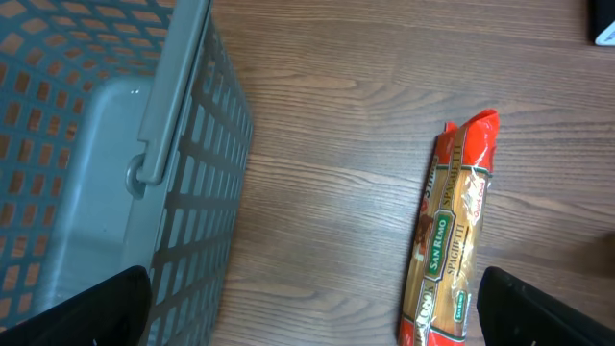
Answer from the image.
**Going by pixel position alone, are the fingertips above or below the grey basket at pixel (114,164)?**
below

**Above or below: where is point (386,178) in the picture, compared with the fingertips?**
above

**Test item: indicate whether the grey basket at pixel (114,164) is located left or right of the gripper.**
left

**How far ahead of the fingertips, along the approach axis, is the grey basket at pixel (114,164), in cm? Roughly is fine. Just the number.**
33

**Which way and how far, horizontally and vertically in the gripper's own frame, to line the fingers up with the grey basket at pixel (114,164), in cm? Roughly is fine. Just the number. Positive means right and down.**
[-27, 11]

